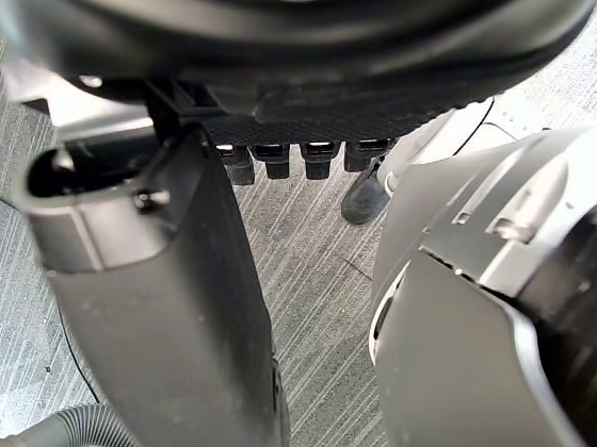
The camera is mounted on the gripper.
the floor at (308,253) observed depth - 64 cm
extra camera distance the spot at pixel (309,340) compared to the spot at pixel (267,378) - 60 cm
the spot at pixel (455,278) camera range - 9 cm
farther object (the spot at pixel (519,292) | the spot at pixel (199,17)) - the spot at pixel (519,292)
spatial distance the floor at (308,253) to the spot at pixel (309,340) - 19 cm
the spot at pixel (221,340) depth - 5 cm
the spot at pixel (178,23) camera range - 4 cm
